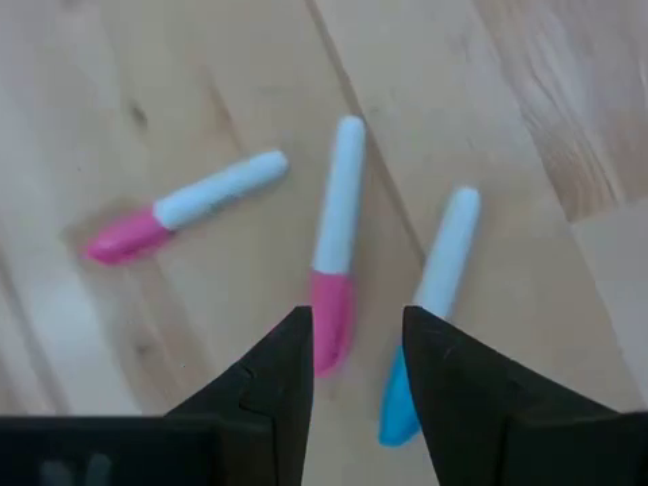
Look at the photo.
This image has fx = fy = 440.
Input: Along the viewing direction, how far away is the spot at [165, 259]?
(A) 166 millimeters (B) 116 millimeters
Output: A
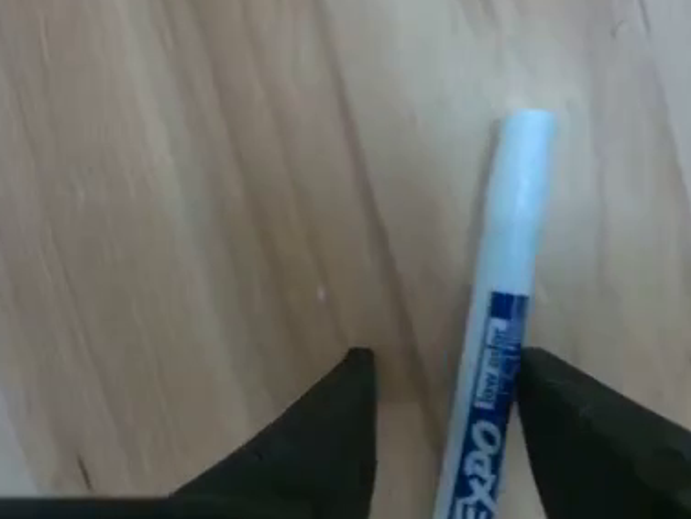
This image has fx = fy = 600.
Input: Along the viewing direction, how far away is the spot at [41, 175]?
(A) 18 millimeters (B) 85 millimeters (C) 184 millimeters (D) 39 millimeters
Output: B
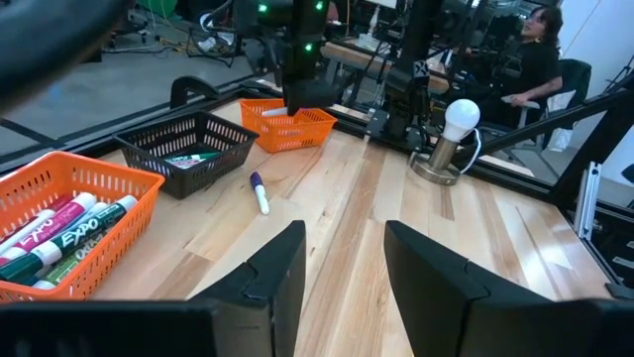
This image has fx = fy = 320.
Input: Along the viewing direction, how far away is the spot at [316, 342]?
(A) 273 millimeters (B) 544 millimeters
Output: A
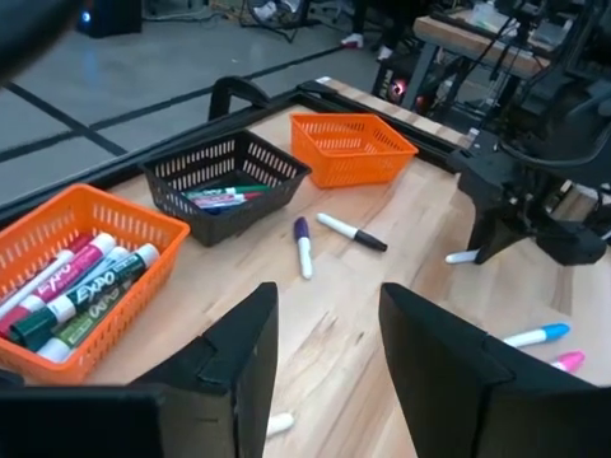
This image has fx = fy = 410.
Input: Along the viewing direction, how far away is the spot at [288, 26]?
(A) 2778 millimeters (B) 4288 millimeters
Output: B
